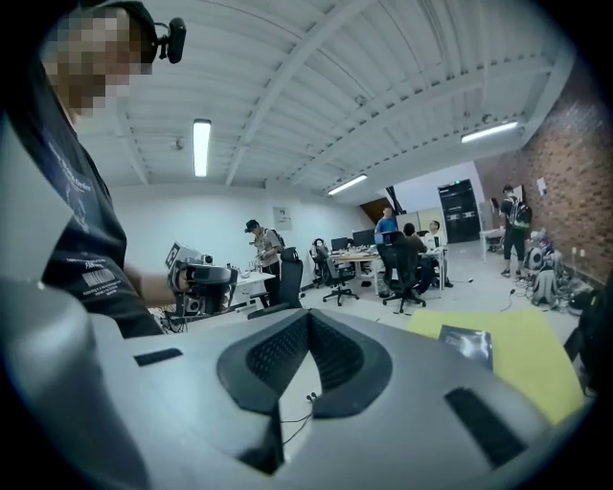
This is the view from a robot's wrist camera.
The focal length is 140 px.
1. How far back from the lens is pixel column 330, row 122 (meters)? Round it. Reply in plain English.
The depth of pixel column 330, row 122 is 1.85 m.
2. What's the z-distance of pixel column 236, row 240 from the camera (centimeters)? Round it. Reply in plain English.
In camera coordinates, pixel column 236, row 240 has a depth of 291 cm.
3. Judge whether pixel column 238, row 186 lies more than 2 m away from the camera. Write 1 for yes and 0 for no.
1
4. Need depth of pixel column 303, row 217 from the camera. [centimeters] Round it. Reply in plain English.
The distance between the lens and pixel column 303, row 217 is 396 cm.
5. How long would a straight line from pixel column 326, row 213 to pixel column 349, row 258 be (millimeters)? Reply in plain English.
The distance of pixel column 326, row 213 from pixel column 349, row 258 is about 2087 mm.
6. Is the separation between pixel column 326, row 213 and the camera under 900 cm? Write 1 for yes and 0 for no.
1
